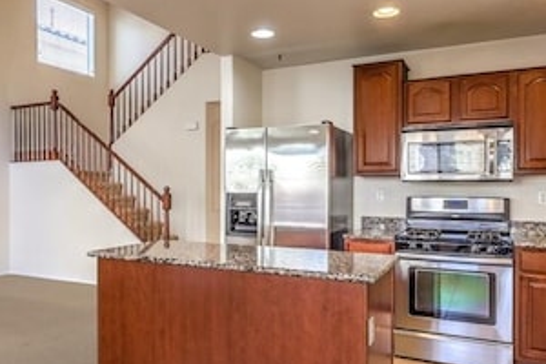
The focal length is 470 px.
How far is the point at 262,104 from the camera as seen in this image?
524 centimetres

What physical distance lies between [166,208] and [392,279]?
417cm

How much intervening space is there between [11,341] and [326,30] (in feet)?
12.2

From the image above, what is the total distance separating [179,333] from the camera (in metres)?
2.49

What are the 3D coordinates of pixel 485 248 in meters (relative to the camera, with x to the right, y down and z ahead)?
(1.55, 0.49, 3.69)

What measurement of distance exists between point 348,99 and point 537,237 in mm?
2061

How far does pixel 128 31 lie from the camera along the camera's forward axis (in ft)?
27.5

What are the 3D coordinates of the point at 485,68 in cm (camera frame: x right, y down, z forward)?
(185, -101, 438)

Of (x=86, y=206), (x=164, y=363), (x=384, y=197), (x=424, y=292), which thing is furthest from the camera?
(x=86, y=206)

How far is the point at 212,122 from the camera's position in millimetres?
7040

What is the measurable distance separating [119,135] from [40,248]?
209 centimetres

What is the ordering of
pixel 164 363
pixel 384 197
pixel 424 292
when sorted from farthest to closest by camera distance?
pixel 384 197
pixel 424 292
pixel 164 363

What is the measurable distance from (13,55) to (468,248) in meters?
6.79

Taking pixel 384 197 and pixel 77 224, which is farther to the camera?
pixel 77 224

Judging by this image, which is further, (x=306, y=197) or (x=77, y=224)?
(x=77, y=224)

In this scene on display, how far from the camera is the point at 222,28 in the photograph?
3875 mm

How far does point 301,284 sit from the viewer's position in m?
2.23

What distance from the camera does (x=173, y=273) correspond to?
2.50 meters

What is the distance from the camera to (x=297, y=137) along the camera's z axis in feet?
13.8

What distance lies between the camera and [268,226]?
14.2ft

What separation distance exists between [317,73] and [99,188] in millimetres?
3405

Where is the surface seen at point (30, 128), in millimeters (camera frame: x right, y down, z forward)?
(-3766, -829, 6966)

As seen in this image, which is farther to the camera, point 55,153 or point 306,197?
point 55,153
